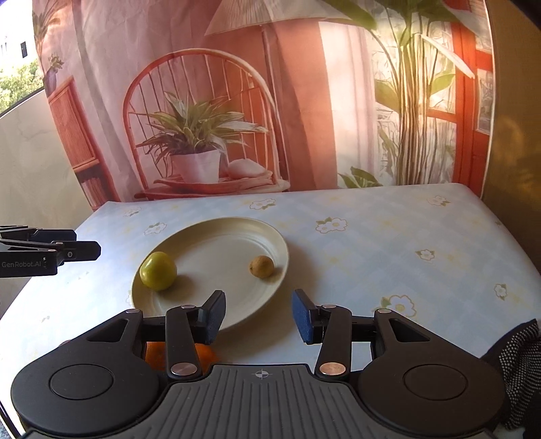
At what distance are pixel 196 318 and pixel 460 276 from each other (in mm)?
284

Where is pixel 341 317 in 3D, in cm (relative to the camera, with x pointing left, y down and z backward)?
(-3.0, 3.0, -8.7)

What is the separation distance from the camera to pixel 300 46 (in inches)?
14.63

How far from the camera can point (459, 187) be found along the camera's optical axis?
365 millimetres

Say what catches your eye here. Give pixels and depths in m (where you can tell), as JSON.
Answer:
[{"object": "orange fruit", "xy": [203, 355]}, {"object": "plate", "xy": [237, 304], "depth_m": 0.261}]

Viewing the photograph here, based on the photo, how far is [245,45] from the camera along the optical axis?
38.7 centimetres

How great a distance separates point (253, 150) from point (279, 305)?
0.379 m

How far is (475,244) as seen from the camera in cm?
24.6

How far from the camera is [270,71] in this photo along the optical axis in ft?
1.358

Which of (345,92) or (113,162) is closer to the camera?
(345,92)

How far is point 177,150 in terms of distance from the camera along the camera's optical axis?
573 millimetres

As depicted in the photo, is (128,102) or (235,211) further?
(128,102)

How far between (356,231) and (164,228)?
31.8 cm

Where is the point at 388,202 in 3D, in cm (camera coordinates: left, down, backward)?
(-20.7, -5.4, -36.6)

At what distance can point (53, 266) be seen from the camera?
14.2 cm

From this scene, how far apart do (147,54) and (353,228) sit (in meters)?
0.557

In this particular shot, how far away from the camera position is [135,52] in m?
0.416

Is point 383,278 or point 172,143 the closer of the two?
point 383,278
